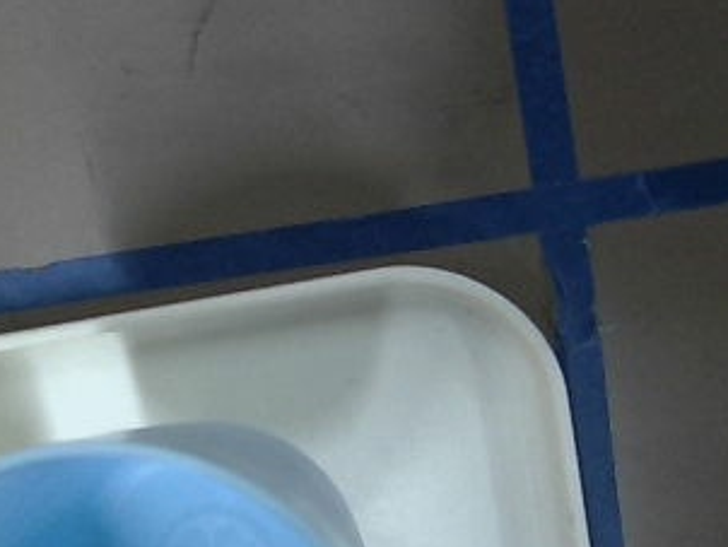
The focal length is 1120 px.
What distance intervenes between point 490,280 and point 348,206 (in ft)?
0.12

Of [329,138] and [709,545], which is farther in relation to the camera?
[709,545]

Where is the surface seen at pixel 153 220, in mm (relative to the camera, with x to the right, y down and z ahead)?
(-47, -12, 246)

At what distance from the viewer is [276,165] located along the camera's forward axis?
9.57 inches

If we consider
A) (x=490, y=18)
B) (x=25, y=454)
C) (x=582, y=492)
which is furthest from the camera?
(x=582, y=492)

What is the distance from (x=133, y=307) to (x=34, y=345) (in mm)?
25

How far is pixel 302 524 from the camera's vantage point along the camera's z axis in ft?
0.49

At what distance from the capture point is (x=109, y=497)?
0.710 feet

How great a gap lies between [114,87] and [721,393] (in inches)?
5.91

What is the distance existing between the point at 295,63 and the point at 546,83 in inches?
2.08

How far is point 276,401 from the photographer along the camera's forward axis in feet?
0.83

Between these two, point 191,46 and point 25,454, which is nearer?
point 25,454

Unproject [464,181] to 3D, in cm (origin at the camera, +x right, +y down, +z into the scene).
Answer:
(2.1, -2.0, 24.3)

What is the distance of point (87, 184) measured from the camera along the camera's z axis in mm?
245

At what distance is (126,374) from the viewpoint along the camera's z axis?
9.94 inches

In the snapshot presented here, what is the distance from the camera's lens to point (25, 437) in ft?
0.84

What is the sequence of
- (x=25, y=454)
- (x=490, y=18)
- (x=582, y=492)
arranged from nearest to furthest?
(x=25, y=454)
(x=490, y=18)
(x=582, y=492)

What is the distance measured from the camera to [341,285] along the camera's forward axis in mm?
243

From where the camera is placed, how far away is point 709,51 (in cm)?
23.6

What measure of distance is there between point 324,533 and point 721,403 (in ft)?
0.43

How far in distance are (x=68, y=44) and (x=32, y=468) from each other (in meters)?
0.10

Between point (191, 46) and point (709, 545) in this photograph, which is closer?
point (191, 46)

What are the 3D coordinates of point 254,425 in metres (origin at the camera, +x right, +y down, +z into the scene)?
(-0.025, 0.035, 0.255)
